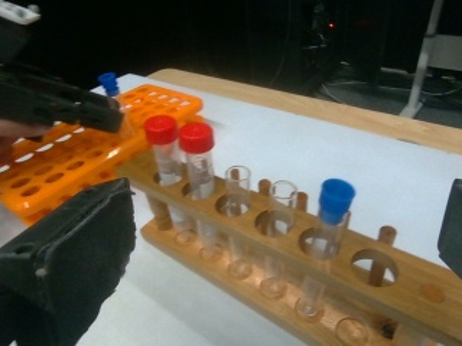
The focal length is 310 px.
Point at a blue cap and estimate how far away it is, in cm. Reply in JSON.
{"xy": [338, 193], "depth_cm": 14.9}
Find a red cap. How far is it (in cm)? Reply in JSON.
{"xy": [195, 131], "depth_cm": 18.4}
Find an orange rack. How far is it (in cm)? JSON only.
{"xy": [59, 165], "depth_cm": 32.0}
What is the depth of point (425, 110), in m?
1.64
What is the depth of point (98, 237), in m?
0.07
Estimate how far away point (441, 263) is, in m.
0.25
